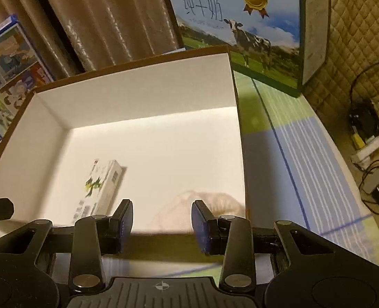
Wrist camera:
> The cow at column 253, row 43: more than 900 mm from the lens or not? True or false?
false
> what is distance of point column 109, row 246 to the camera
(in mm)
roughly 89 mm
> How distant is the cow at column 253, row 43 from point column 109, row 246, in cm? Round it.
roughly 38 cm
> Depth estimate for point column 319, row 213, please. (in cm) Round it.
roughly 29 cm
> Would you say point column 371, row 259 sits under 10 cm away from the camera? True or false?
false
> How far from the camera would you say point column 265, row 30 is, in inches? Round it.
roughly 13 in
